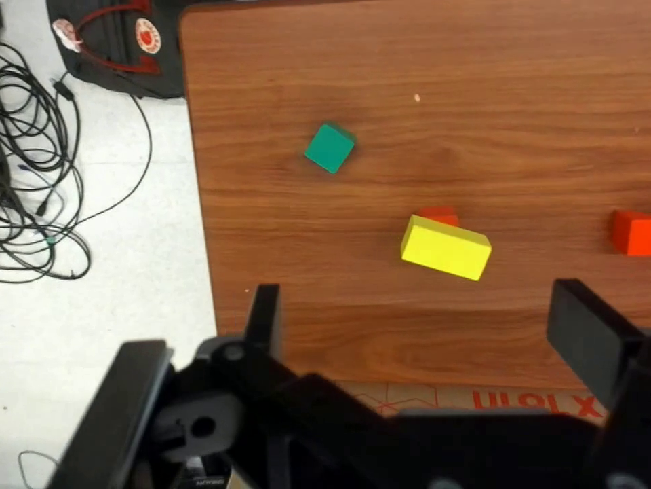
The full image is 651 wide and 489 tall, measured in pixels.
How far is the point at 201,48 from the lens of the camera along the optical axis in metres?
0.41

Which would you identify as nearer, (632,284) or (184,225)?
(632,284)

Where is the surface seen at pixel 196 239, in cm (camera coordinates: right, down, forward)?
(-35.0, -1.4, 136.4)

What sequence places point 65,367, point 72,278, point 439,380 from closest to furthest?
1. point 439,380
2. point 72,278
3. point 65,367

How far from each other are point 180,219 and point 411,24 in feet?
3.53

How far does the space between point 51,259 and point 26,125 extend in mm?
378

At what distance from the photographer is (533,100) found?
0.39m

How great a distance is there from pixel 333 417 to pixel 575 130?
0.38 meters

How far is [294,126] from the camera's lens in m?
0.42

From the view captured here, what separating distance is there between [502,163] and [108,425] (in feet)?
1.25

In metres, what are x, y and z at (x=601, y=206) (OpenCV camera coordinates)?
(0.227, -0.032, 0.406)

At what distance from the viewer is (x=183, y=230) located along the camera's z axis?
4.471 ft

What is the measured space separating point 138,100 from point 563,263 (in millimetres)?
1127

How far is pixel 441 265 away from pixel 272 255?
0.17 meters

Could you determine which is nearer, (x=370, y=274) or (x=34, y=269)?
(x=370, y=274)

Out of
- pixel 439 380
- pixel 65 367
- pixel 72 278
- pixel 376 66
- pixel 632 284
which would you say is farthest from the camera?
pixel 65 367

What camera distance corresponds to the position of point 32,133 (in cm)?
132.7

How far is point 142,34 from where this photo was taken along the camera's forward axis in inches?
41.10

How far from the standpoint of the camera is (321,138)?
0.39 m

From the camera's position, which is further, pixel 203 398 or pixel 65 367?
pixel 65 367

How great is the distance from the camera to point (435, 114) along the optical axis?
0.40 metres

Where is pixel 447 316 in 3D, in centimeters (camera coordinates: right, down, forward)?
(11.4, 6.6, 46.0)

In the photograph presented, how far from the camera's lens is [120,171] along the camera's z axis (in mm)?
1330
